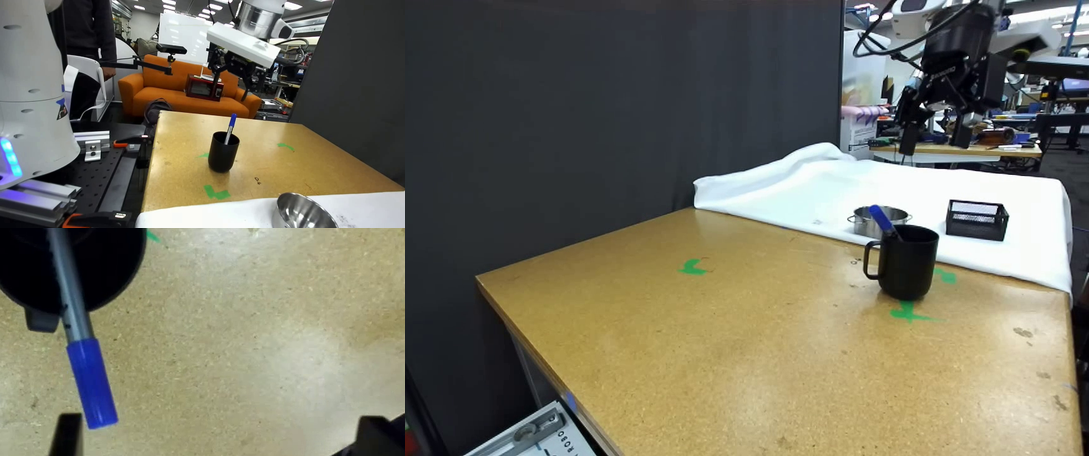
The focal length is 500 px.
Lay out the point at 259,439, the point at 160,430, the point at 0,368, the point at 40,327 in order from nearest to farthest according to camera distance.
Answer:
the point at 40,327 < the point at 0,368 < the point at 160,430 < the point at 259,439

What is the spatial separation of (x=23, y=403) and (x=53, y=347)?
65 mm

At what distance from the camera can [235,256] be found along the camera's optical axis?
0.42 m

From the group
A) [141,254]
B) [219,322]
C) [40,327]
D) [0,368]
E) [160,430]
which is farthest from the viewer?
[160,430]

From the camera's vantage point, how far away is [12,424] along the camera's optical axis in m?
0.44

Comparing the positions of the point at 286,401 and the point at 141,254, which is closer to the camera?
the point at 141,254

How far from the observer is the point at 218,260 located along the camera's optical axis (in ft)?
1.36

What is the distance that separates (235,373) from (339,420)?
0.542 feet

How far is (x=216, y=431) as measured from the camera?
531mm

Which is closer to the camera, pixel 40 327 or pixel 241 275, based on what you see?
pixel 40 327

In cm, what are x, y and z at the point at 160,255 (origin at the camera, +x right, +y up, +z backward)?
(-3.3, 6.7, -39.4)

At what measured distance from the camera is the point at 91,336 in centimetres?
25.0

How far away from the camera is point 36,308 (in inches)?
10.43

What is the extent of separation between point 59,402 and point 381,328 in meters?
0.32

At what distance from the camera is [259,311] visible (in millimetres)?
458

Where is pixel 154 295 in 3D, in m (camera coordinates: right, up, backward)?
(-0.040, 0.038, -0.412)

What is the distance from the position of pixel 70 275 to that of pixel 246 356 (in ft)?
0.86

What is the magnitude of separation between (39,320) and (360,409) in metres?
0.42

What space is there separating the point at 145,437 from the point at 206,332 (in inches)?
5.21

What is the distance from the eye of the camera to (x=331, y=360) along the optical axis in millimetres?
525

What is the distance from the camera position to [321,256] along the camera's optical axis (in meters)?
0.45

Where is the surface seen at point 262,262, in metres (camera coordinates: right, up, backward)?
(0.048, 0.065, -0.430)

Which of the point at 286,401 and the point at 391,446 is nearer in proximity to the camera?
the point at 391,446
